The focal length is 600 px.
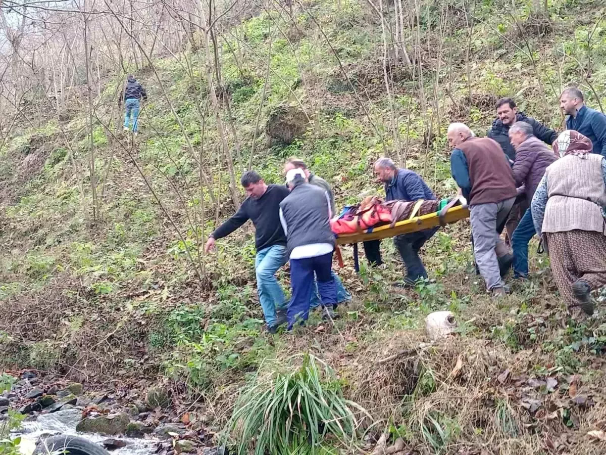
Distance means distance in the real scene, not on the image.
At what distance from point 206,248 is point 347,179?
4.65m

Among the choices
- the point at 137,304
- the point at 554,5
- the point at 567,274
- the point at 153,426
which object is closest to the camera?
the point at 567,274

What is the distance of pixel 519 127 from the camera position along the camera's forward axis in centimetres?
658

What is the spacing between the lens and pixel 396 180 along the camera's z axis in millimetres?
7305

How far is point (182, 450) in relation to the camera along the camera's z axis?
5566 millimetres

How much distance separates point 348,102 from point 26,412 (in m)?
10.1

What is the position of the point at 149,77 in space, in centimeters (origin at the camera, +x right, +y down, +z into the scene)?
(-514, -500, 2000)

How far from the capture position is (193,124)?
54.1 feet

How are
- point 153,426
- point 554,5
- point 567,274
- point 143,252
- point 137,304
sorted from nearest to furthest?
1. point 567,274
2. point 153,426
3. point 137,304
4. point 143,252
5. point 554,5

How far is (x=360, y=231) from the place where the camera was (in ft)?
23.1

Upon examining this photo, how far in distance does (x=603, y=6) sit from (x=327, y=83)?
6.58 meters

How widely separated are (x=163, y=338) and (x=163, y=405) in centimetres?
144

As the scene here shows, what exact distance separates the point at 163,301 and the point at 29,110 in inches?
663

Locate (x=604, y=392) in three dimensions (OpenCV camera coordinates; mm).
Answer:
(2202, 1203, 4367)

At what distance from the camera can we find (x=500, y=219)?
21.3ft

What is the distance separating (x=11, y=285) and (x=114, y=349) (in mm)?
3739

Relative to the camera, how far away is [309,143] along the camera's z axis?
13391 millimetres

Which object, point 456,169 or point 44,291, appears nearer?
point 456,169

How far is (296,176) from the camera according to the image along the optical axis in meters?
7.06

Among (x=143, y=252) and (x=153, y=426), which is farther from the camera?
(x=143, y=252)

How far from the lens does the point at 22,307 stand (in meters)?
9.71

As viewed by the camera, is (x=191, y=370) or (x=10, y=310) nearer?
(x=191, y=370)

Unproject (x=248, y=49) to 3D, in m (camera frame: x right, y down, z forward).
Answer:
(-1.59, -5.21, 17.58)
